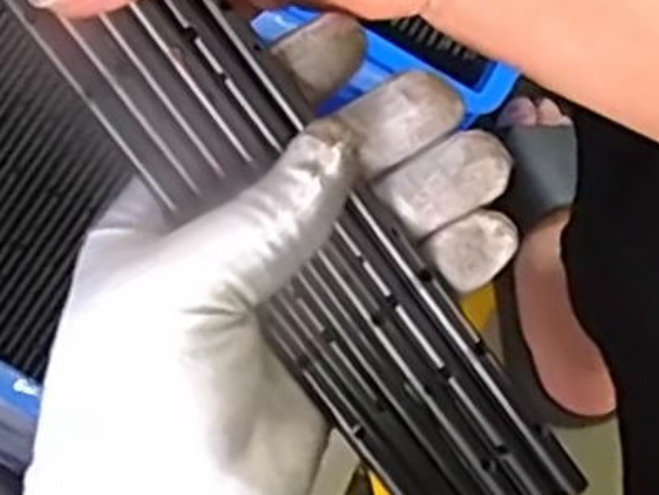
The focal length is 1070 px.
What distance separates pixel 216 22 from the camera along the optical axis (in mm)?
272

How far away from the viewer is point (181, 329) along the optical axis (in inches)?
9.32

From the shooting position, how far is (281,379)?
11.01 inches

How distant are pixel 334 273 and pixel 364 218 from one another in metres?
0.02

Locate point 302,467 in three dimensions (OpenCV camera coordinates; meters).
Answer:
(-0.007, 0.054, 0.268)

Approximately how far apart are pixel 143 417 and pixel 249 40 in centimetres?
10.2

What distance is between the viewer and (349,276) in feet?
0.93

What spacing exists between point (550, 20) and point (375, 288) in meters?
0.08

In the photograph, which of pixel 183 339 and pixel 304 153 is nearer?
pixel 183 339

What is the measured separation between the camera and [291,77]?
0.918 ft

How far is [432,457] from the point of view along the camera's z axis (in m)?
0.30

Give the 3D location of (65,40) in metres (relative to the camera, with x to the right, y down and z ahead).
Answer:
(-0.066, -0.052, 0.259)

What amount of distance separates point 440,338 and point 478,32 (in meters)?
0.08

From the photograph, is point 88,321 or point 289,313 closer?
point 88,321

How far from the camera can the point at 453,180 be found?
0.905 ft

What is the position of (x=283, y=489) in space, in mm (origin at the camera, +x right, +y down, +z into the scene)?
(-11, 57, 258)

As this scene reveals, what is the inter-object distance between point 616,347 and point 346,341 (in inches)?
9.13

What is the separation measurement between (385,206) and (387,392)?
1.99 inches

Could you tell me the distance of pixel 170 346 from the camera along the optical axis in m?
0.24

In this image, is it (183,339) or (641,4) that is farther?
(641,4)

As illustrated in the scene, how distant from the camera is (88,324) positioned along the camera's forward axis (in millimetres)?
247
